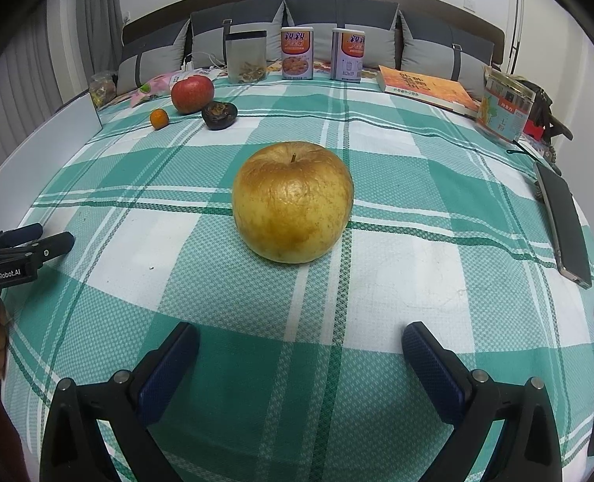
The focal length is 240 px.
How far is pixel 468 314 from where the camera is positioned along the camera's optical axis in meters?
0.108

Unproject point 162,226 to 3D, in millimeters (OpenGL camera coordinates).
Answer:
(-97, 12, -155)

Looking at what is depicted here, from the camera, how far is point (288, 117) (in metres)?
0.266

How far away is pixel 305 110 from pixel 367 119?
0.080 metres

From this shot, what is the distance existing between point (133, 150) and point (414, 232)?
0.330 metres

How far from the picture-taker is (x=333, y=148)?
8.43 inches

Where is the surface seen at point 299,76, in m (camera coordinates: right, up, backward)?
(0.005, 0.329, -0.397)

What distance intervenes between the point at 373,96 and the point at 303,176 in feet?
1.128

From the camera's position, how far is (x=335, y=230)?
11.3cm

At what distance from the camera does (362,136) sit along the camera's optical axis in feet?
0.765

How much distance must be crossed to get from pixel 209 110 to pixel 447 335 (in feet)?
1.008

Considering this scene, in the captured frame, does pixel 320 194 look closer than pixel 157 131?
Yes

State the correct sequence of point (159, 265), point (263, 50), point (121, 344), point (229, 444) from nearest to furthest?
point (229, 444) < point (121, 344) < point (159, 265) < point (263, 50)

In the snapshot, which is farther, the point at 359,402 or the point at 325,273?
the point at 325,273

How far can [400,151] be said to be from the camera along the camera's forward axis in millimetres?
215

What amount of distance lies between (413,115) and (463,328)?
31.2 cm

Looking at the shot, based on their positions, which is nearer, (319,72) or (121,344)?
(121,344)

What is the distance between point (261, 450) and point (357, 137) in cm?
26.5

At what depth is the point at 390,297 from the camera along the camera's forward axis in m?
0.119

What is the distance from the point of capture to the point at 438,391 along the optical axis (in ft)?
0.206

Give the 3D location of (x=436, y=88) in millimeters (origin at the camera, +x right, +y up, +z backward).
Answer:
(284, 321, -361)

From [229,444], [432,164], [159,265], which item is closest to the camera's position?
[229,444]

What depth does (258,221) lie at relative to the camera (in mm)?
105
